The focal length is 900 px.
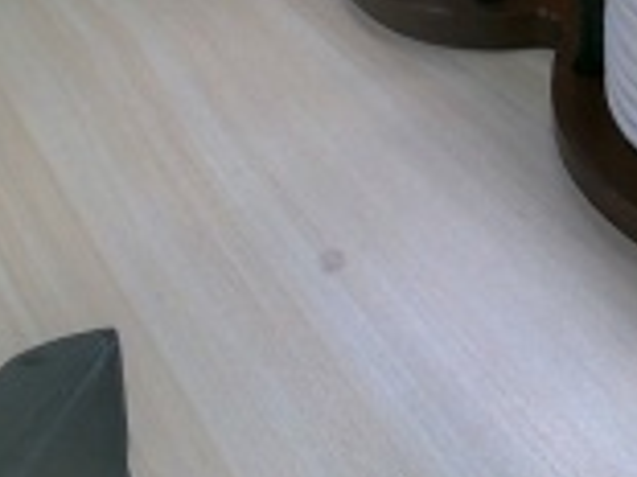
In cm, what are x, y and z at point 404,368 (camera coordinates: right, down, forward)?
(1.8, 2.6, 17.8)

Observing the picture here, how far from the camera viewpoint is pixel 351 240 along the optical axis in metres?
0.203

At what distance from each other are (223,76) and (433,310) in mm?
103

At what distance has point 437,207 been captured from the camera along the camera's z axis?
0.203m

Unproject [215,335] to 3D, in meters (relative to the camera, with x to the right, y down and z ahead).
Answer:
(-0.022, 0.021, 0.196)

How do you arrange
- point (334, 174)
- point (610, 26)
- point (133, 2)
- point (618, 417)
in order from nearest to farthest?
point (618, 417) < point (610, 26) < point (334, 174) < point (133, 2)

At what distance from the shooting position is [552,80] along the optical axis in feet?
0.671

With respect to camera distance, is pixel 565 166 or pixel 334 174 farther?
pixel 334 174

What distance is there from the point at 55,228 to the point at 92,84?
5.4 cm

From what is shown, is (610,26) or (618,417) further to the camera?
(610,26)

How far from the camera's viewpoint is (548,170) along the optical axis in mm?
201

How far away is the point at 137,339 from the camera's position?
0.201 meters

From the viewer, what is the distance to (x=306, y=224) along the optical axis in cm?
21.0

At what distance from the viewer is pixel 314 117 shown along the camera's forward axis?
0.763 ft

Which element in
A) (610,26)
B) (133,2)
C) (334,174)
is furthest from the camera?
(133,2)

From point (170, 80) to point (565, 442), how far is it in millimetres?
154

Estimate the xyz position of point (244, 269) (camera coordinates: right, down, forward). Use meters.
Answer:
(-0.017, 0.007, 0.206)

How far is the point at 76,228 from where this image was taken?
0.751 ft

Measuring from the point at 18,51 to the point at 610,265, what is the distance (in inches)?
7.69

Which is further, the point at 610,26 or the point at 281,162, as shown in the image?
the point at 281,162

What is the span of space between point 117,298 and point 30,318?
21mm

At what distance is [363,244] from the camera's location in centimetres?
20.2
